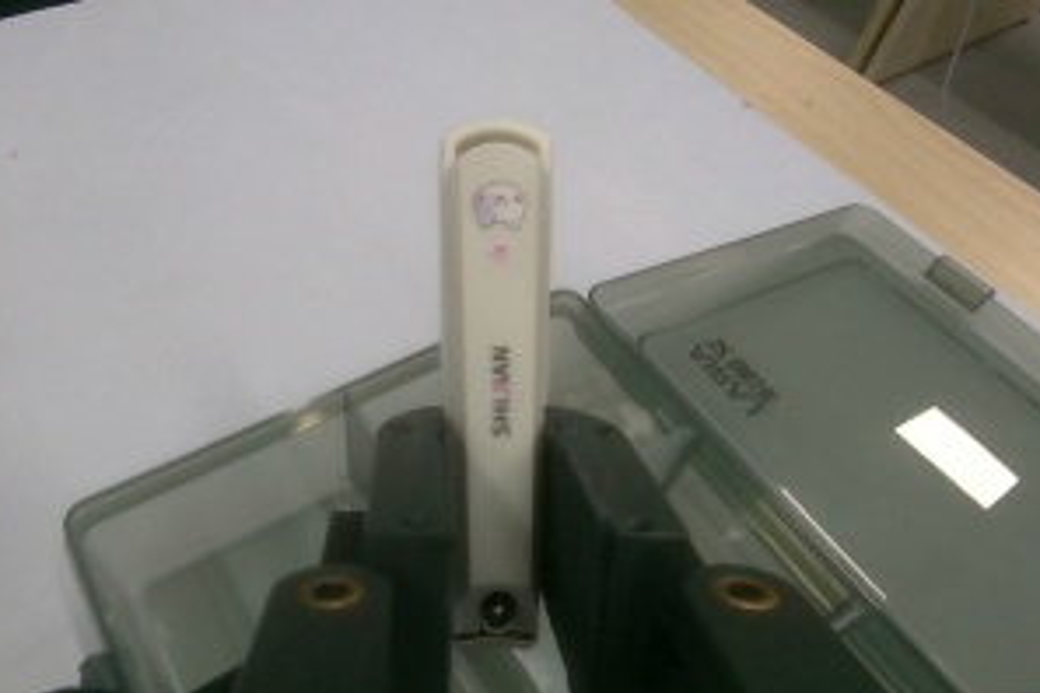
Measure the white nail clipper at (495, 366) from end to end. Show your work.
Real span: about 6.0 cm
Endpoints: (495, 124), (495, 638)
Apparent span = 638 - 124 = 514 px
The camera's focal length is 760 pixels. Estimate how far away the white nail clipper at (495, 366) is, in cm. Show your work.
Distance from the camera = focal length * real span / apparent span = 760 * 6.0 / 514 = 8.9 cm
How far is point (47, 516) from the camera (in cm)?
19.6
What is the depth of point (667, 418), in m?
0.177
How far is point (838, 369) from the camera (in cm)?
22.7
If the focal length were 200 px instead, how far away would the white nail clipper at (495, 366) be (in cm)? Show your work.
Distance from the camera = focal length * real span / apparent span = 200 * 6.0 / 514 = 2.3 cm
